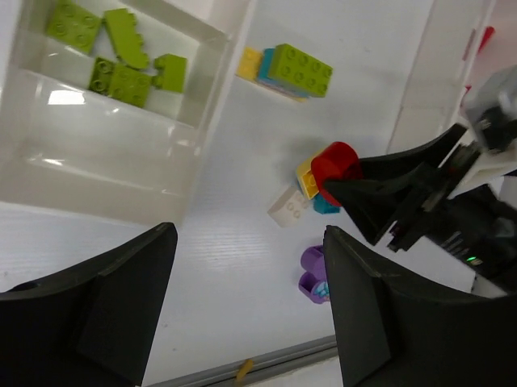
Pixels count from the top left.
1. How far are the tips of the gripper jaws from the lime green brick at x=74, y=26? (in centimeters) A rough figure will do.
24cm
